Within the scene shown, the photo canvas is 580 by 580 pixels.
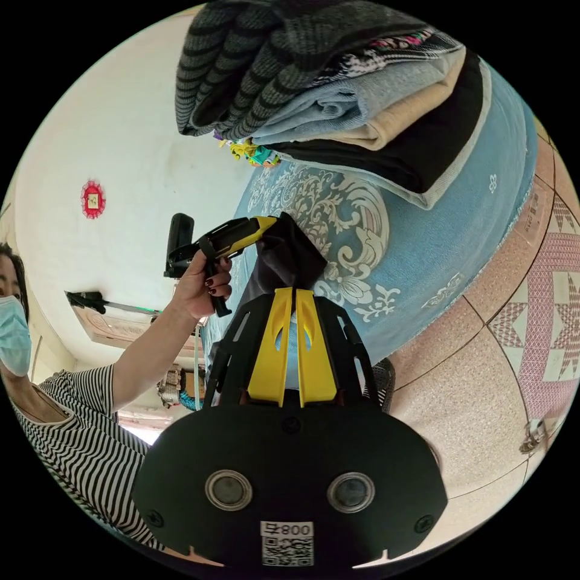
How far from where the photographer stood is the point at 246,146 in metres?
0.300

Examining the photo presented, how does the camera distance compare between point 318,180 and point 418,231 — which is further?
point 318,180

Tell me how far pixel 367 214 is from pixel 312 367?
0.453 ft

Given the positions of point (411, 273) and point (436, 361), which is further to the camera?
point (436, 361)

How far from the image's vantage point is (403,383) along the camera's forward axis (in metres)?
0.495

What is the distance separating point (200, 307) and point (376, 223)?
25.3cm

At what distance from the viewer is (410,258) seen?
124 mm

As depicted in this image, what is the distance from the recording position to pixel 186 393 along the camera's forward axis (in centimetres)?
196.4

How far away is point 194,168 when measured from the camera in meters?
0.616

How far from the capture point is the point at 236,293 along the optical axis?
1.654 feet

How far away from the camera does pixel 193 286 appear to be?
214 millimetres

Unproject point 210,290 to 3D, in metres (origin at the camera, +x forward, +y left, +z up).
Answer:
(0.231, 0.121, 0.007)

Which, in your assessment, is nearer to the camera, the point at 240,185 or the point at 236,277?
the point at 236,277

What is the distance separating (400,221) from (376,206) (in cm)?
2.6

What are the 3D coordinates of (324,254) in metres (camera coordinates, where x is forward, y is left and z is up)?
(0.179, -0.035, 0.045)

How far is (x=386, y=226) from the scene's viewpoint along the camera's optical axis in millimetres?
125

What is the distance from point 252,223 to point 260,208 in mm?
315

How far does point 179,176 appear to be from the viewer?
0.615 m

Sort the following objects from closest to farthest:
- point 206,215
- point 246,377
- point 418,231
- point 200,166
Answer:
point 246,377 → point 418,231 → point 200,166 → point 206,215

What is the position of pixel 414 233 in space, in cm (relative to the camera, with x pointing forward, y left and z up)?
(11.3, -10.0, 5.1)

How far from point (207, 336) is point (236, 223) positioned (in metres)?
1.059

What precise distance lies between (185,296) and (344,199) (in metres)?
0.248

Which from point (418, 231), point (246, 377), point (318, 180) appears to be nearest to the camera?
point (246, 377)
